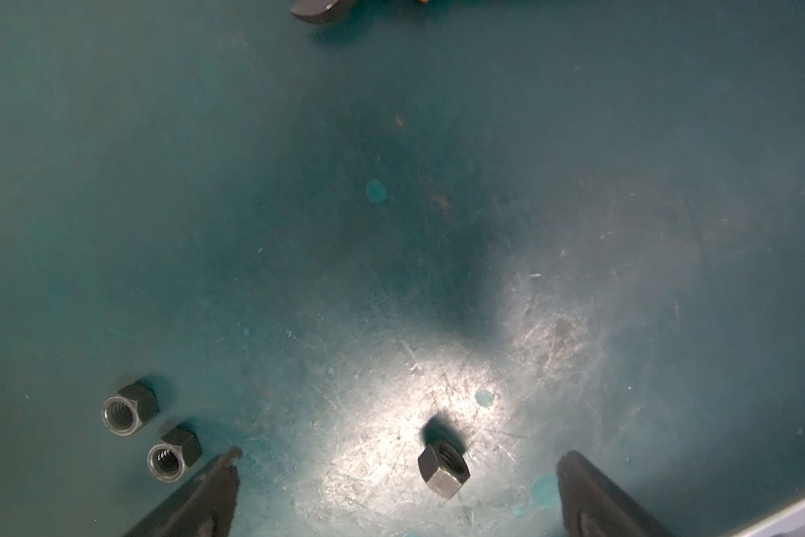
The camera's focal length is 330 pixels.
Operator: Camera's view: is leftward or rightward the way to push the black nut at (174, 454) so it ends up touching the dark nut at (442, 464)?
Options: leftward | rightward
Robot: rightward
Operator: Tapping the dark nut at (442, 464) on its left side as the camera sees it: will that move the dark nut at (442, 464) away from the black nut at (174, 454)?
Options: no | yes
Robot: yes
